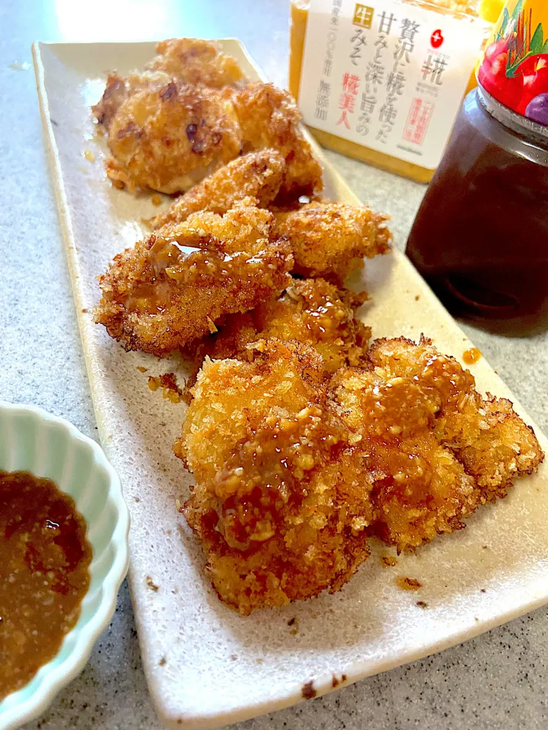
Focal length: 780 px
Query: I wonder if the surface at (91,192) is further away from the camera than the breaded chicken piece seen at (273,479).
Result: Yes
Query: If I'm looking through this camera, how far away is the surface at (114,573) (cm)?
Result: I'd estimate 19.2 cm.
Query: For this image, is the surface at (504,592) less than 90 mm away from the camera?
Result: No
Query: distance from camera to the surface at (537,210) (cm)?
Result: Maybe 24.6 cm.
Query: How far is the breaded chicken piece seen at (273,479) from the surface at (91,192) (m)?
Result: It's about 0.153 m.
